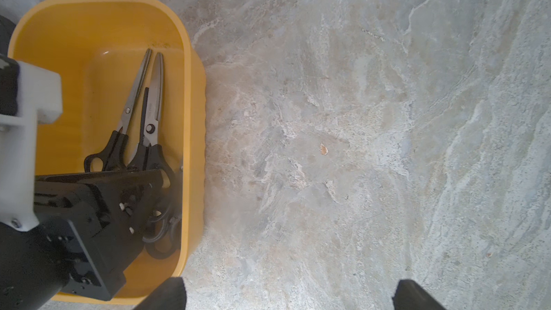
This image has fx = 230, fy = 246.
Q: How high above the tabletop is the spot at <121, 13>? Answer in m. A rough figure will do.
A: roughly 0.05 metres
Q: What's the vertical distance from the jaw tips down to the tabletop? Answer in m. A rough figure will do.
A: roughly 0.16 metres
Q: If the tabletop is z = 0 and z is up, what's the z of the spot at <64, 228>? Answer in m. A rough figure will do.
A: roughly 0.12 metres
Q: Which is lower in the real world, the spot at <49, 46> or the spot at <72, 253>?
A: the spot at <49, 46>
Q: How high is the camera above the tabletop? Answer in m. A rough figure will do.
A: roughly 0.26 metres
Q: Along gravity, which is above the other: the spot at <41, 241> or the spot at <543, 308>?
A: the spot at <41, 241>
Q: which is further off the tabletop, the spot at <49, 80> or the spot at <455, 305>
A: the spot at <49, 80>
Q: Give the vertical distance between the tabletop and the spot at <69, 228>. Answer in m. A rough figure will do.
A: roughly 0.12 metres
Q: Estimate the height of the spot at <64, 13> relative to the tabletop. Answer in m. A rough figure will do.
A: roughly 0.06 metres
